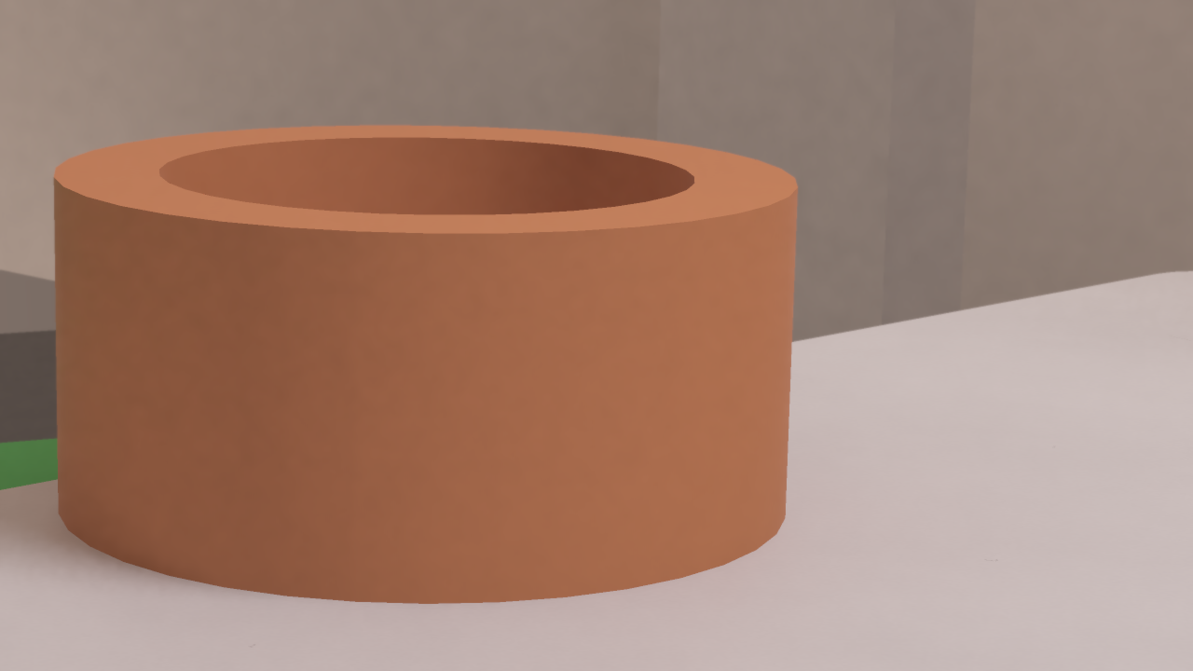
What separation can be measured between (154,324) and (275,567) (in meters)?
0.035

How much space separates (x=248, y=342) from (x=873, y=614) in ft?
0.285

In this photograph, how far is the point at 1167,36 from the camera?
12.542ft

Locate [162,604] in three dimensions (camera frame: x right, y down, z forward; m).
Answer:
(-0.055, 0.034, 0.367)

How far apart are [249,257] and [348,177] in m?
0.084

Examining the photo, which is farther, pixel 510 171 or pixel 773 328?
pixel 510 171

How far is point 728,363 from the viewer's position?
0.385 meters

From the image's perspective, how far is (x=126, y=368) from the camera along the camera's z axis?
0.380 m

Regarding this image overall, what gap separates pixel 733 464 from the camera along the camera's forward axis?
1.279ft

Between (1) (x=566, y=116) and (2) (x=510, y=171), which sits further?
(1) (x=566, y=116)

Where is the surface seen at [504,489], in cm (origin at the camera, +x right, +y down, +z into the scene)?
(-1.2, 2.0, 36.9)

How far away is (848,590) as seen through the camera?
1.249ft

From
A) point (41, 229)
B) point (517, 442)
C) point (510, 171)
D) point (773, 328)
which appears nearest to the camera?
point (517, 442)

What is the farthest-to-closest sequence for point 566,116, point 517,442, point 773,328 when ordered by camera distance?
point 566,116 → point 773,328 → point 517,442

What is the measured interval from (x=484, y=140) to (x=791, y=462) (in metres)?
0.069

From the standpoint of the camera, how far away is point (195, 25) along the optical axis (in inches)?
198.89

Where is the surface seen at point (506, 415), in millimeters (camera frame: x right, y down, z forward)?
(-11, 10, 367)

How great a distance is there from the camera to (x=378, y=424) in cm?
36.6

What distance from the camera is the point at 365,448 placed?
1.201 ft

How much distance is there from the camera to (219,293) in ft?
1.207

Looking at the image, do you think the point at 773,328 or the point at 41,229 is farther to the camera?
the point at 41,229

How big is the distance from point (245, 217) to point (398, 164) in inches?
3.23

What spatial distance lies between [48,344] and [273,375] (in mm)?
4550
